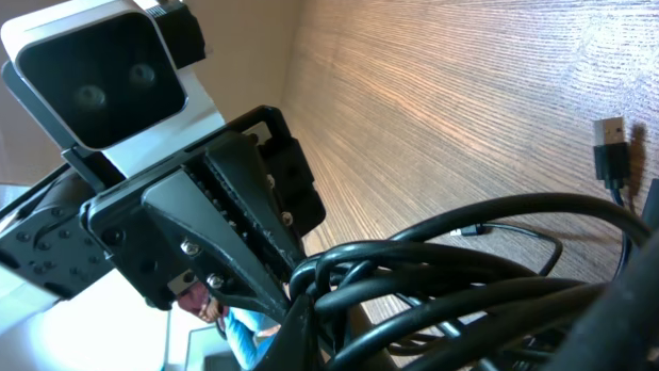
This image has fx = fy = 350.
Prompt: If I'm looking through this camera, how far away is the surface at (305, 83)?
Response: 638mm

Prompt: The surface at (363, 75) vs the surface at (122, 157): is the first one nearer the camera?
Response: no

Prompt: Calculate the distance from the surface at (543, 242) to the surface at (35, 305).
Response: 322mm

